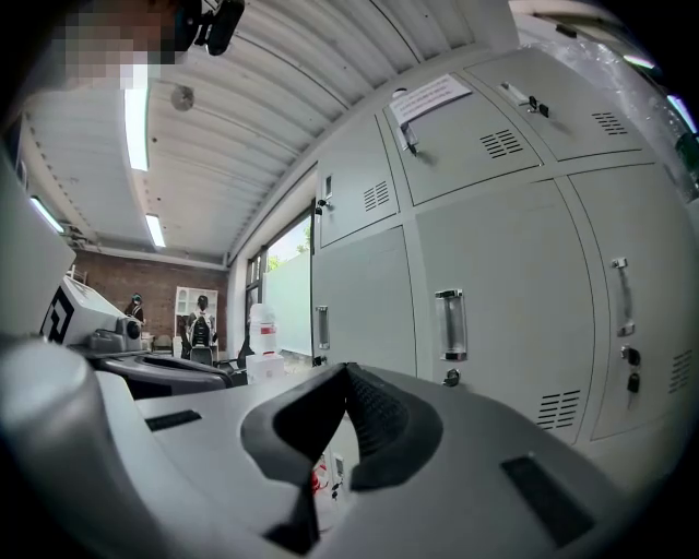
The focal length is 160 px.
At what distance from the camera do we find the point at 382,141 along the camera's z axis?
0.372 metres

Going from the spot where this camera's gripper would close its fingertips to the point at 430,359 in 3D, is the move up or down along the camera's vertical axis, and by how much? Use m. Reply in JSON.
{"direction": "down", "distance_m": 0.078}

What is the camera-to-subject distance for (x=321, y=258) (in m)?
0.456

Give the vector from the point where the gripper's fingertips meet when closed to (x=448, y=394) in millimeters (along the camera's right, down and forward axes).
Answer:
(49, -6, -52)

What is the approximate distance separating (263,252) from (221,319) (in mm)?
2197

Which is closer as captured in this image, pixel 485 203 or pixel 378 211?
pixel 485 203

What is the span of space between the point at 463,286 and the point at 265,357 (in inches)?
60.19

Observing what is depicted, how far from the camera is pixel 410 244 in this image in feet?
0.985

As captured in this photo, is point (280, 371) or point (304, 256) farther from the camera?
point (304, 256)

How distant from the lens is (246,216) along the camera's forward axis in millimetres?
2488

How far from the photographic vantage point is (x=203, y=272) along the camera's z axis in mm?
3325

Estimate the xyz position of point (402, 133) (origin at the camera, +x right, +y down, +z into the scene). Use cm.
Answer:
(14.0, -38.4, 33.0)

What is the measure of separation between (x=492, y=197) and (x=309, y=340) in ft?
6.010

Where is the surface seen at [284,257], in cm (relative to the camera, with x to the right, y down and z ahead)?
(-97.0, -38.3, 240.2)

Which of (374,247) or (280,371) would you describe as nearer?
(374,247)

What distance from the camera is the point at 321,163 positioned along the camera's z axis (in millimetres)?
566

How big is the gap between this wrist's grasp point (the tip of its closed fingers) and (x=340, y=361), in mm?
288

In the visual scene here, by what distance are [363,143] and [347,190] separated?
17.3 centimetres

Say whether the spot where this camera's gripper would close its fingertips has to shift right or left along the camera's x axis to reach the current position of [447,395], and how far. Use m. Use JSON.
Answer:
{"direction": "right", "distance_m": 0.048}

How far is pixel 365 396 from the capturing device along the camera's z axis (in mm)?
81

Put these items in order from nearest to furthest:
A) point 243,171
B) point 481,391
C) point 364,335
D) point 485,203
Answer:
point 481,391 → point 485,203 → point 364,335 → point 243,171

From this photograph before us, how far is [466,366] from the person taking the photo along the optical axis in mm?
205

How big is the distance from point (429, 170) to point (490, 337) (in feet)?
1.070

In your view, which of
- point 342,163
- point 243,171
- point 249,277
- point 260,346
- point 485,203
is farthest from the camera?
point 249,277

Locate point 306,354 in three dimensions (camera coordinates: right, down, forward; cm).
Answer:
(-47.4, 81.6, 175.2)

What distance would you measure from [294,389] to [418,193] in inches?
14.35

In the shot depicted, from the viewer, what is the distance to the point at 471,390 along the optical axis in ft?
0.630
